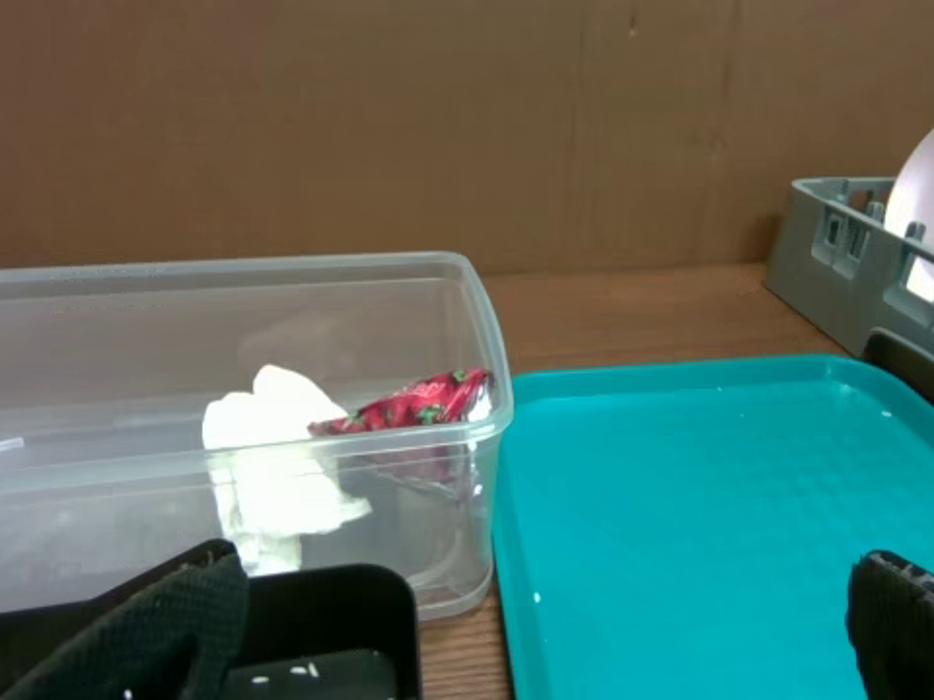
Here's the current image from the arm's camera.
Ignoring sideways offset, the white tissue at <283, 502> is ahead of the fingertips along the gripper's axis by 0.117 m.
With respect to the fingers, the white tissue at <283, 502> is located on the left.
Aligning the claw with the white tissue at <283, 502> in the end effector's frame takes 0.100 m to the left and 0.083 m down.
